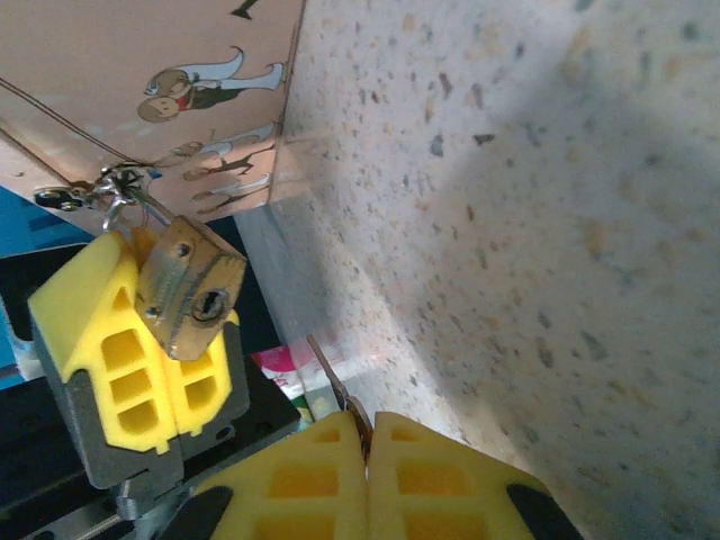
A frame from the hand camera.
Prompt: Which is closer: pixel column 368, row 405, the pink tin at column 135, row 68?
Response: the pink tin at column 135, row 68

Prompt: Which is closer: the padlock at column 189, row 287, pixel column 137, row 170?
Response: the padlock at column 189, row 287

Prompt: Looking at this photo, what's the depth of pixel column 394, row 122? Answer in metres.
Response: 0.077 metres

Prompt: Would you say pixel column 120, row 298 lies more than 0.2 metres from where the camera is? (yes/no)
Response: no

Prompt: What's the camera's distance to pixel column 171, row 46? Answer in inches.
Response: 3.6 inches

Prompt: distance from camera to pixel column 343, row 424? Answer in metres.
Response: 0.084 metres

